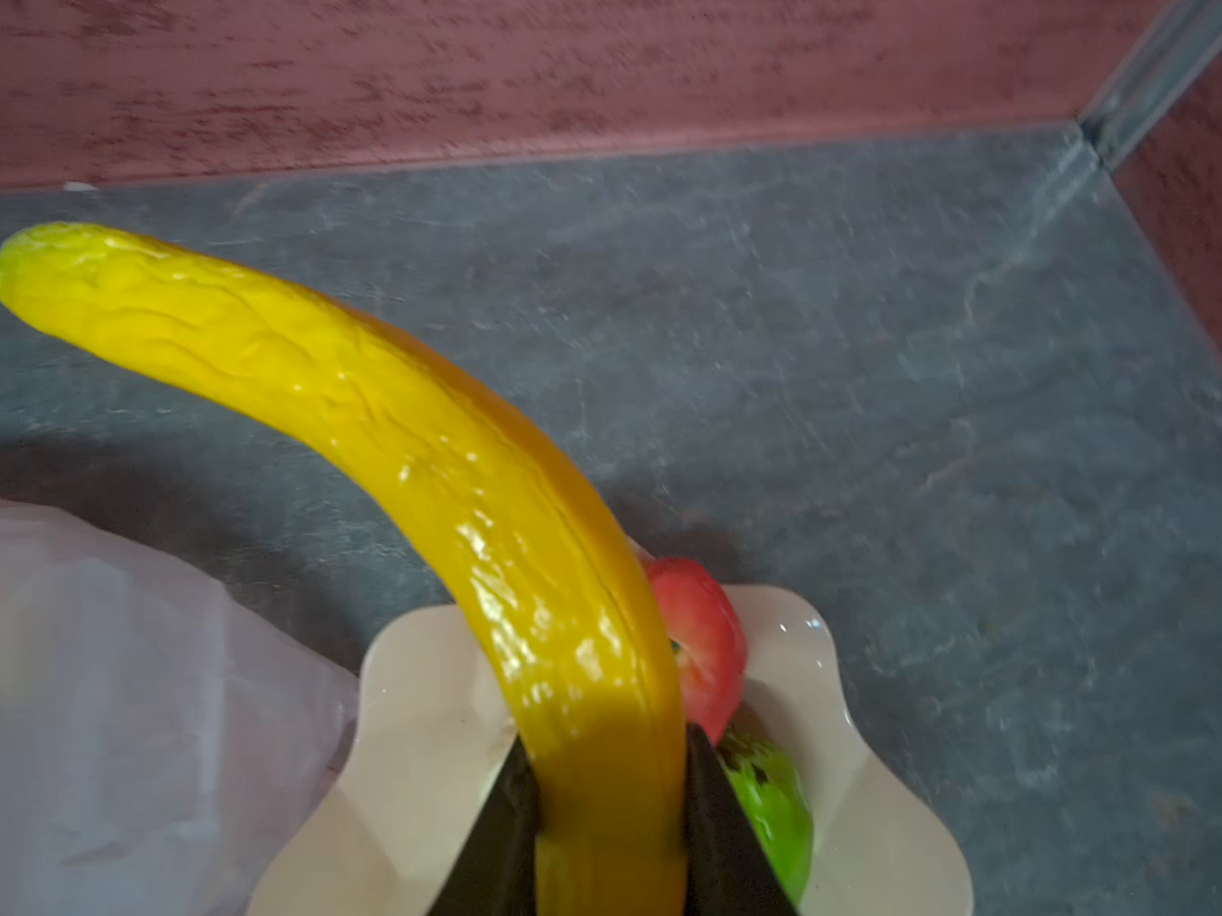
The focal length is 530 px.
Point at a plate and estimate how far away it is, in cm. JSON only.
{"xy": [351, 886], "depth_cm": 20.8}
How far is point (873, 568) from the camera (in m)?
0.297
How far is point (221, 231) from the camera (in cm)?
41.5
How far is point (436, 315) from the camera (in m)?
0.376
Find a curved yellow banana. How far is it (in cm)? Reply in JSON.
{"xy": [493, 502], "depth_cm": 7.9}
